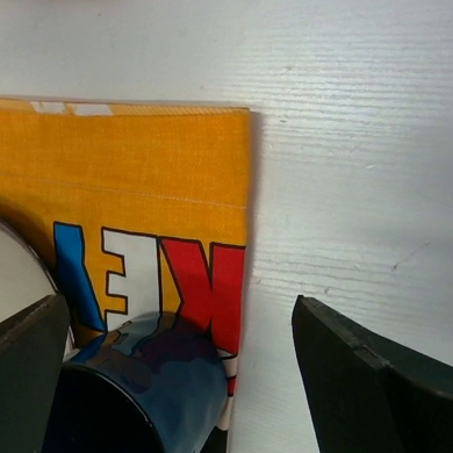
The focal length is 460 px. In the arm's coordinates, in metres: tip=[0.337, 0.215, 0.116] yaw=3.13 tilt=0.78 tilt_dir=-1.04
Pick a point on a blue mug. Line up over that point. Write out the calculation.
Blue mug: at (141, 418)
Going straight down, the gripper lands at: (275, 241)
Gap right in the image ≈ -0.034 m
Gap up in the image ≈ -0.067 m
Image right, in the arm's axes = (cos(yaw), sin(yaw)) = (cos(3.13), sin(3.13)) = (-1.000, 0.012)
Image up, in the arm's axes = (-sin(yaw), cos(yaw)) = (-0.012, -1.000)
Move = gap right * image right + gap up * image up = -0.034 * (-1.000, 0.012) + (-0.067) * (-0.012, -1.000) = (0.035, 0.067) m
Goal = tip + move = (0.337, 0.215) + (0.035, 0.067) = (0.372, 0.282) m
Length of the move = sqrt(0.035^2 + 0.067^2) = 0.076 m
Lined up already (within 0.02 m)? 0.076 >= 0.02, so no
